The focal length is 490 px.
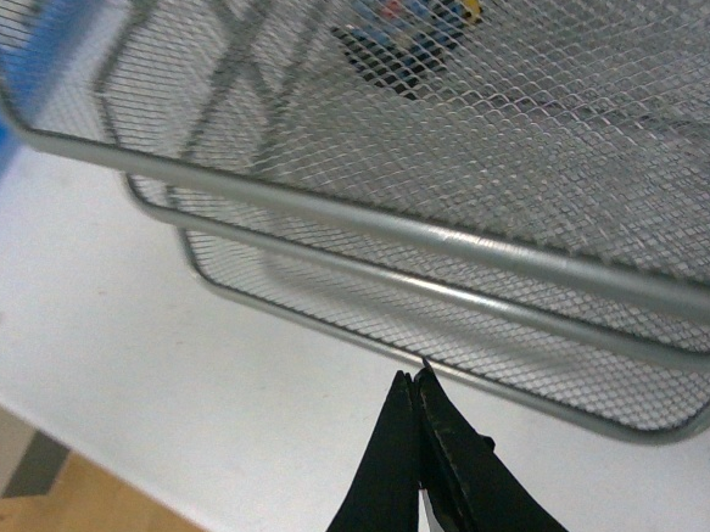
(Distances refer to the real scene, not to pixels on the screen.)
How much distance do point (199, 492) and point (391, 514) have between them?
22.8 centimetres

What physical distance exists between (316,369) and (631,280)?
16.7cm

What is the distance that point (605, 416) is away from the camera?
0.205 metres

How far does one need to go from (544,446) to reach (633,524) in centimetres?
4.3

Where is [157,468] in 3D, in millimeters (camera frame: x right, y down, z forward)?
(-110, 113, 267)

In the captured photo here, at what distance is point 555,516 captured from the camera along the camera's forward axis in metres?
0.203

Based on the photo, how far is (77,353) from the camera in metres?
0.310

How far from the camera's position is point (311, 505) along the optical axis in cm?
23.5

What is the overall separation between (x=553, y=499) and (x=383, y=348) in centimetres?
9.8

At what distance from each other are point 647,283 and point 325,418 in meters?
0.169

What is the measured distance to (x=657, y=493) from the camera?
194mm

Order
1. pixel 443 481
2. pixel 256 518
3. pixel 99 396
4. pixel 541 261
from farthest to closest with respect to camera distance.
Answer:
pixel 99 396, pixel 256 518, pixel 541 261, pixel 443 481

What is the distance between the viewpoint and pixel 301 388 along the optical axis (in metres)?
0.252

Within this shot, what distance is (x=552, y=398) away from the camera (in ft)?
0.692

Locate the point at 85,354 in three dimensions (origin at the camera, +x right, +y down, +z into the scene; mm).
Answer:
(-172, 57, 307)

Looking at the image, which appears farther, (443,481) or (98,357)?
(98,357)

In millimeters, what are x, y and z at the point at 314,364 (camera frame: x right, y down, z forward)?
(-21, 52, 253)

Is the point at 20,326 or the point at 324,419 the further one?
the point at 20,326

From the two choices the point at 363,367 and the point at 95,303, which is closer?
the point at 363,367

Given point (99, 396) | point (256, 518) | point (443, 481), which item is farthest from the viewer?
point (99, 396)

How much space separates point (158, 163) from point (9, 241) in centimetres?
28.6

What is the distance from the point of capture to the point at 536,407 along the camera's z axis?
0.212m

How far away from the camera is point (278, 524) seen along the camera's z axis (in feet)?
0.778
